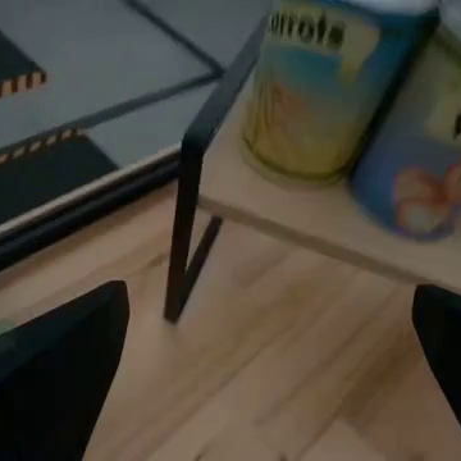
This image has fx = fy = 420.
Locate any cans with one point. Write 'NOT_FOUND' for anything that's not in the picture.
(343, 88)
